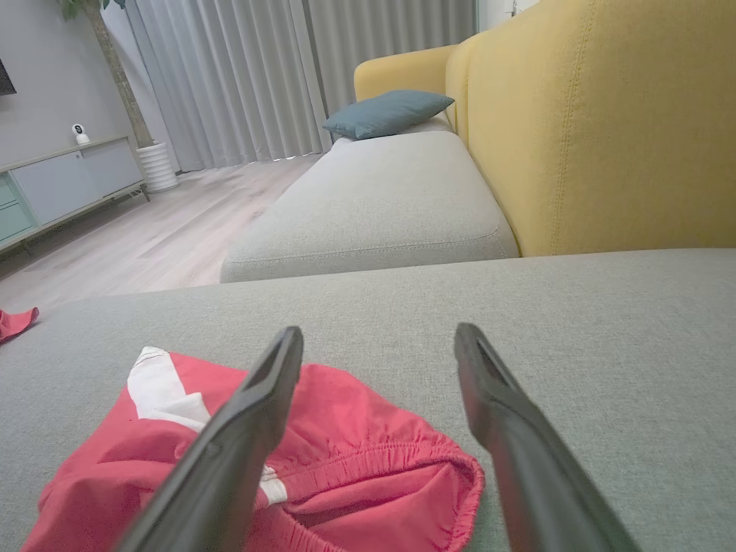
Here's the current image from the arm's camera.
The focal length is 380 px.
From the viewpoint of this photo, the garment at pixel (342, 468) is 0.21 metres away.
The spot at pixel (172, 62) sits 3.66 metres from the camera.
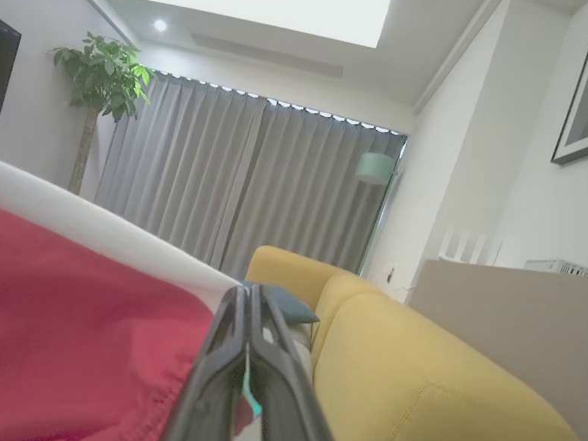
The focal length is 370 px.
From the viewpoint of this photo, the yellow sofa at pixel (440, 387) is 0.55 metres away.
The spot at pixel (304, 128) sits 4.02 metres from the camera.
